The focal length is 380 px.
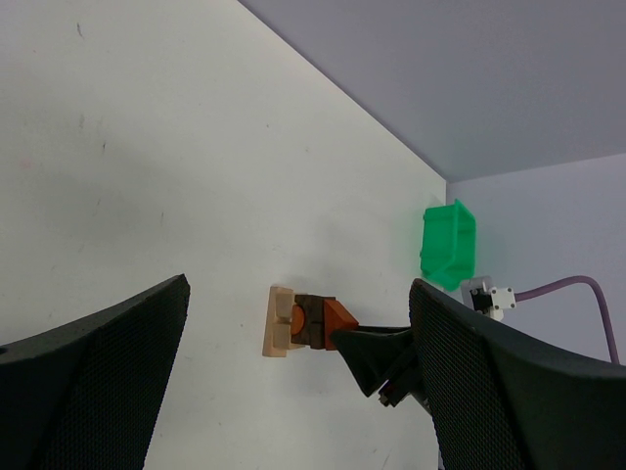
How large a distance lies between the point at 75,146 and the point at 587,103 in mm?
769

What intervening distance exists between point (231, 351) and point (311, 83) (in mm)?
420

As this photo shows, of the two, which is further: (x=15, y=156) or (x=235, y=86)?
(x=235, y=86)

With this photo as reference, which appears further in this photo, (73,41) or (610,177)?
(610,177)

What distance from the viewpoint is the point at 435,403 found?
11.4cm

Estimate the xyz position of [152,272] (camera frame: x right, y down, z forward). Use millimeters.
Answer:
(-164, 36, 392)

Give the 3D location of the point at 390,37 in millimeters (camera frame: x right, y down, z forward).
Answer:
(115, -290, 552)

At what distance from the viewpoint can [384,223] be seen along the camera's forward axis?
746 millimetres

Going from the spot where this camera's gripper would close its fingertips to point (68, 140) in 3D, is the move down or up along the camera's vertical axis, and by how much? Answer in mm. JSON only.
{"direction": "up", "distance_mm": 105}

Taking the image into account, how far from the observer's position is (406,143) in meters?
0.845

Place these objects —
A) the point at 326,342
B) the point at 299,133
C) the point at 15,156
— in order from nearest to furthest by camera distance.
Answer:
the point at 15,156, the point at 326,342, the point at 299,133

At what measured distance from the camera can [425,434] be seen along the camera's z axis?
809 mm

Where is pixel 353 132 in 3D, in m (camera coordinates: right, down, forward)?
(0.075, -0.188, 0.688)

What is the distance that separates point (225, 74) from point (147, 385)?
449 millimetres

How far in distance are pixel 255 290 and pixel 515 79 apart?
0.529m

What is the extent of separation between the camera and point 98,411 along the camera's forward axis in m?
0.088

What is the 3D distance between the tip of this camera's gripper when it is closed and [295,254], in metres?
0.405

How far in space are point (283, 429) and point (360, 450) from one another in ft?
0.654

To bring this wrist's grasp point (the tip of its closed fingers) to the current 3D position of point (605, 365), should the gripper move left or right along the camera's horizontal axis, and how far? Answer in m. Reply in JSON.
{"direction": "right", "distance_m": 0.059}

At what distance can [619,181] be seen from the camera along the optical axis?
2.577 ft

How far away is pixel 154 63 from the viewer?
41.0cm

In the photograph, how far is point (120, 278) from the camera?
1.207 feet

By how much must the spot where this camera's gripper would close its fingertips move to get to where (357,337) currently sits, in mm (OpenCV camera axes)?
(54, 87, 254)

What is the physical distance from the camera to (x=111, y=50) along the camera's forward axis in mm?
377

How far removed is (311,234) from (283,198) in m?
0.076

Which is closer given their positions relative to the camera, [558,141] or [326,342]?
[326,342]

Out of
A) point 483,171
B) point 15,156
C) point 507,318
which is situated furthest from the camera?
point 483,171
